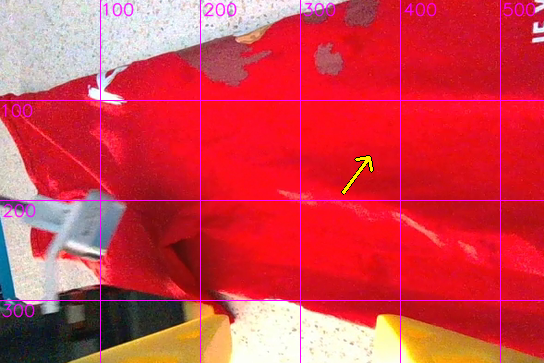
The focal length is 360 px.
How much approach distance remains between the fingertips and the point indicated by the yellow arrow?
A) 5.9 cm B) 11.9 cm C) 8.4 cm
B

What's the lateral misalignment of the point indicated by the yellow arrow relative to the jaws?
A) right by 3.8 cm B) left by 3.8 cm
A

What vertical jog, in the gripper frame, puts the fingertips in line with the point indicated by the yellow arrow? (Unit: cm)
Up by 0.5 cm

